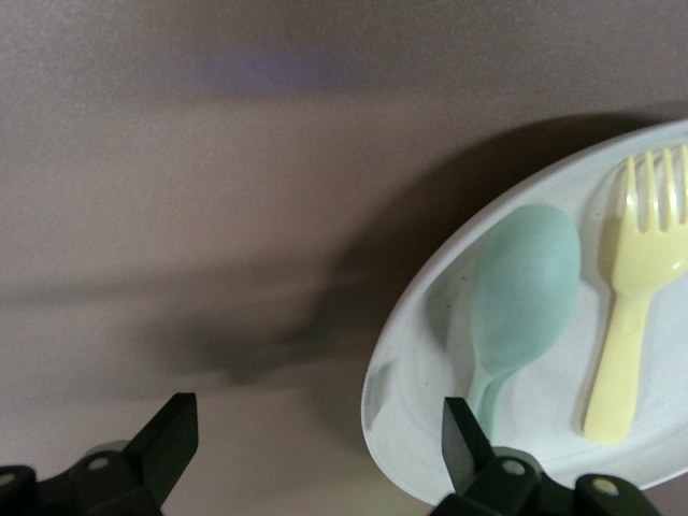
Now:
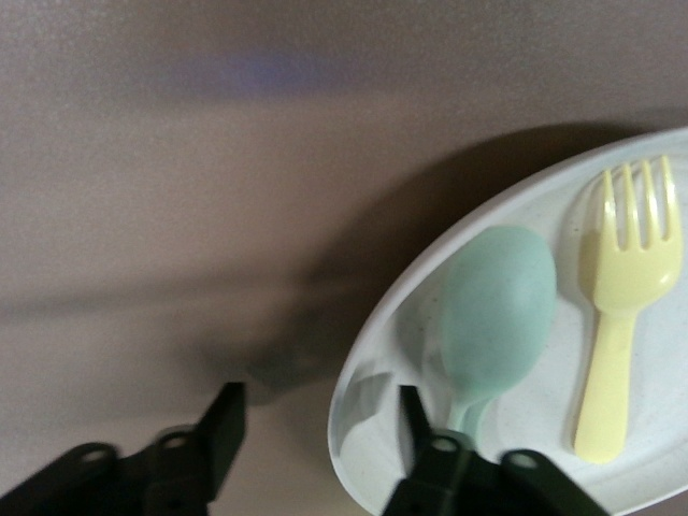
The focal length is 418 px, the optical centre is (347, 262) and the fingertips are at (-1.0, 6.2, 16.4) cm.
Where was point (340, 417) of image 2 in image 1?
[372, 394]
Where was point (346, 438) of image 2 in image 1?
[378, 414]
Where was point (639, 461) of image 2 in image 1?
[644, 444]
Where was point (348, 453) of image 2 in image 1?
[378, 426]
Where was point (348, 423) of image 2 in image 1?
[379, 399]
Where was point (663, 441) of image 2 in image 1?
[668, 424]
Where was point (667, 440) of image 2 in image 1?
[671, 423]
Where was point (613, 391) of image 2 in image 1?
[624, 373]
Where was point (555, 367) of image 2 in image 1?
[570, 347]
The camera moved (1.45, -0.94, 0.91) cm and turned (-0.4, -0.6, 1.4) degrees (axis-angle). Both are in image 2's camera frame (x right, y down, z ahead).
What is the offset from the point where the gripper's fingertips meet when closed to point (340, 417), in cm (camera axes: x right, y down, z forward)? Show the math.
Same point in image 1: (372, 394)
Lens distortion: small
With the camera's turn undone = (372, 394) rotated by (0.4, 0.6, -1.4) degrees = (380, 390)
Parallax in x = 380 - 340 = 40 px
Pixels from centre = 380 - 347 = 33 px
Depth = (focal length * move right - pixels from centre * move ahead) / parallax = (418 * 1.45 - 33 * 0.91) / 40 = (606.1 - 30.03) / 40 = 576.07 / 40 = 14.4 cm
Right of the camera = (x - centre x) * depth / focal length = (340 - 347) * 14.4 / 418 = -0.2 cm
Down from the camera = (y - centre y) * depth / focal length = (417 - 262) * 14.4 / 418 = 5.3 cm
Offset = (right, down, depth) - fingertips = (-0.2, 5.3, 14.4) - (-1.0, 6.2, 16.4) = (0.8, -0.9, -2.0) cm
Would the fingertips close on that exact spot? maybe
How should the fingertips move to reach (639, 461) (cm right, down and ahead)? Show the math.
Same point in image 1: (644, 444)
Lens distortion: small
With the camera's turn undone = (644, 444) rotated by (0.4, 0.6, -1.4) degrees = (654, 435)
Parallax in y = 435 - 461 = -26 px
Pixels from centre = 435 - 262 = 173 px
Depth = (focal length * move down - pixels from centre * move ahead) / parallax = (418 * (-0.94) - 173 * 0.91) / (-26) = (-392.92 - 157.43) / (-26) = -550.35 / (-26) = 21.2 cm
Right of the camera ~ 15.0 cm
Down from the camera ~ 10.2 cm
Offset = (right, down, depth) - fingertips = (15.0, 10.2, 21.2) - (-1.0, 6.2, 16.4) = (16.0, 4.0, 4.8) cm
Would the fingertips close on that exact spot? no
